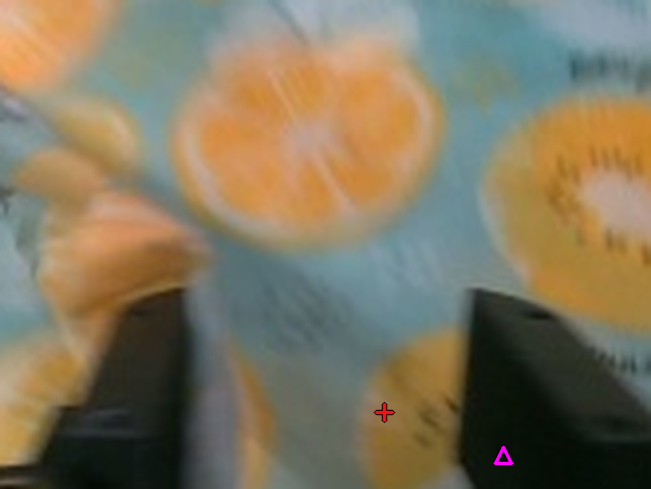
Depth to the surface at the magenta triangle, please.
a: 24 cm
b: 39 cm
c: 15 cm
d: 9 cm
d: 9 cm
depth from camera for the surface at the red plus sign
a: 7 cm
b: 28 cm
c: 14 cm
c: 14 cm
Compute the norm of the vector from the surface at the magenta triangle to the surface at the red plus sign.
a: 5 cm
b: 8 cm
a: 5 cm
